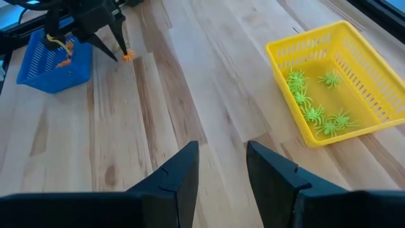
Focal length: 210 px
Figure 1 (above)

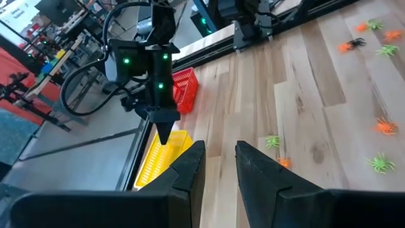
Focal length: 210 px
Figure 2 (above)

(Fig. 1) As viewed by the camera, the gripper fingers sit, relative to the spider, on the left.
